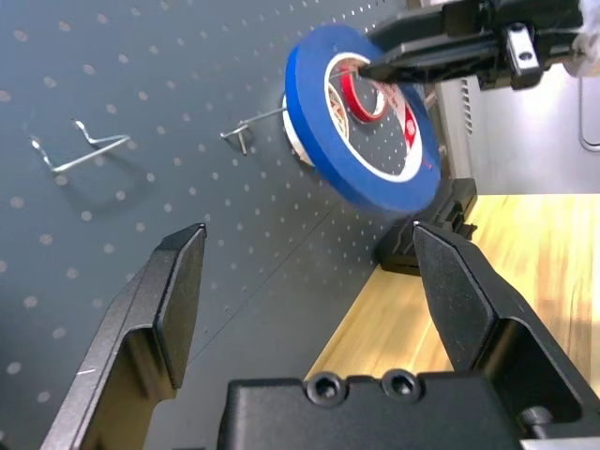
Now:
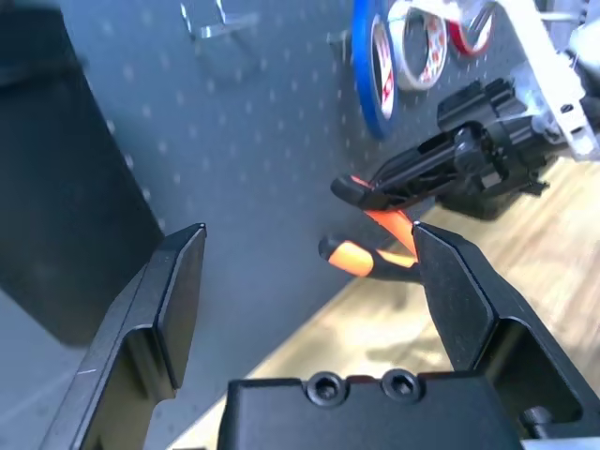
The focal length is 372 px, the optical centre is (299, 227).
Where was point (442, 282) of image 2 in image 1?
on the gripper
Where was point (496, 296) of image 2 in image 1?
on the gripper
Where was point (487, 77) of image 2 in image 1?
[394, 137]
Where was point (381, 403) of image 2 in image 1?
on the gripper
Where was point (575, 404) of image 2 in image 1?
on the gripper
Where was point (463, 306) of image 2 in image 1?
on the gripper
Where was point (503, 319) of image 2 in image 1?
on the gripper
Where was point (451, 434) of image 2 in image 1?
on the gripper
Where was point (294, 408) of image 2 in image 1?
on the gripper
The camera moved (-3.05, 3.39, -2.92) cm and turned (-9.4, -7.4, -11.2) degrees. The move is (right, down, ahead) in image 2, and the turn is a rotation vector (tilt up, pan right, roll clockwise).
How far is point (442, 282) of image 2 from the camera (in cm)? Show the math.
In image 1: it moves with the camera, so can't triangulate
Depth by eye ~ 10.8 cm
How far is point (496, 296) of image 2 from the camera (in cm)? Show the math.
In image 1: it moves with the camera, so can't triangulate
Depth by eye ~ 8.6 cm
